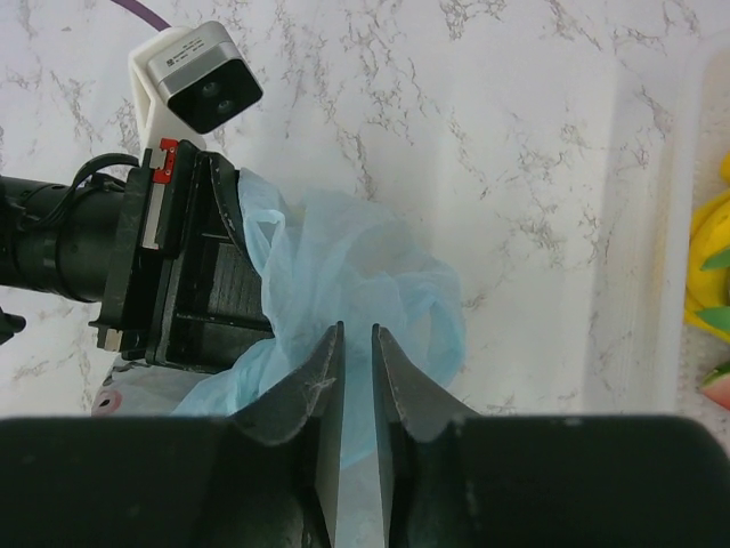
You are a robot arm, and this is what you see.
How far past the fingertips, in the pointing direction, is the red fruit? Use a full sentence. The remaining forward travel before the fingers are even with the red fruit is 2.9 inches.
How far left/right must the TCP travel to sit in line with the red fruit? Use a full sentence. The side-to-side move that centers the gripper on the red fruit is 10.9 inches right.
